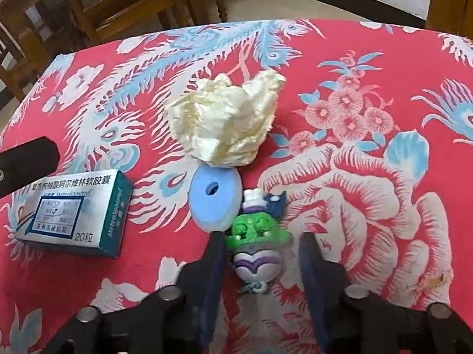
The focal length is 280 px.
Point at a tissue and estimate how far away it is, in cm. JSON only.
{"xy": [220, 122], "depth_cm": 11.9}
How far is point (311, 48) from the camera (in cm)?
21.6
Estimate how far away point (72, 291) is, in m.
0.129
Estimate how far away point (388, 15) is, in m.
1.118
